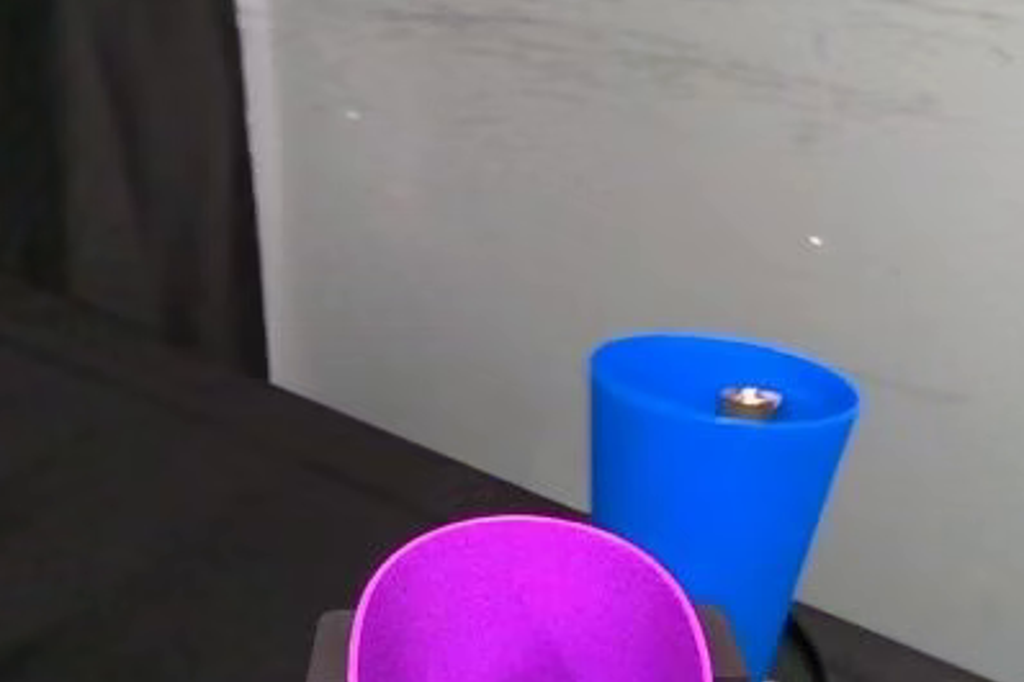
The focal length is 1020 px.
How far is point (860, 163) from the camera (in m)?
0.637
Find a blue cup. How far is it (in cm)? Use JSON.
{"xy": [708, 482], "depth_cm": 21.7}
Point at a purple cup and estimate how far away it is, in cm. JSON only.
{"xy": [531, 665], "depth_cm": 16.7}
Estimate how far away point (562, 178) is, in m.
0.777
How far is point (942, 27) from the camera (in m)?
0.580
